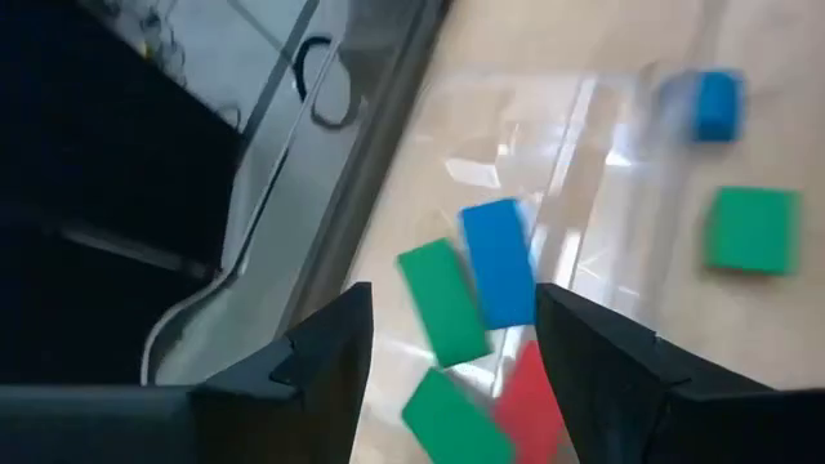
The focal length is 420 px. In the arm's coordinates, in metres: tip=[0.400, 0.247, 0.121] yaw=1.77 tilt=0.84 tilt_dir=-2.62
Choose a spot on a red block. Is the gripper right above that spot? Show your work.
Red block: pixel (525, 411)
Spot straight below the gripper: (511, 364)
Error right in the image ≈ 0.004 m
Error up in the image ≈ -0.022 m
Image right, in the arm's axes = (cos(yaw), sin(yaw)) = (cos(1.77), sin(1.77)) = (-0.198, 0.980)
Image up, in the arm's axes = (-sin(yaw), cos(yaw)) = (-0.980, -0.198)
Move = error right × image right + error up × image up = 0.004 × (-0.198, 0.980) + (-0.022) × (-0.980, -0.198) = (0.021, 0.008) m
Goal = tip + move = (0.400, 0.247) + (0.021, 0.008) = (0.421, 0.255) m
Length of the move = √(0.021² + 0.008²) = 0.022 m
Lined up (within 0.02 m)? 0.022 ≥ 0.02, so no
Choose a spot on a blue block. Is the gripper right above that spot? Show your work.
Blue block: pixel (491, 221)
Spot straight below the gripper: (511, 364)
Error right in the image ≈ -0.001 m
Error up in the image ≈ 0.069 m
Image right, in the arm's axes = (cos(yaw), sin(yaw)) = (cos(1.77), sin(1.77)) = (-0.198, 0.980)
Image up, in the arm's axes = (-sin(yaw), cos(yaw)) = (-0.980, -0.198)
Move = error right × image right + error up × image up = -0.001 × (-0.198, 0.980) + 0.069 × (-0.980, -0.198) = (-0.067, -0.015) m
Goal = tip + move = (0.400, 0.247) + (-0.067, -0.015) = (0.333, 0.232) m
Length of the move = √((-0.067)² + (-0.015)²) = 0.069 m
Lined up (within 0.02 m)? 0.069 ≥ 0.02, so no
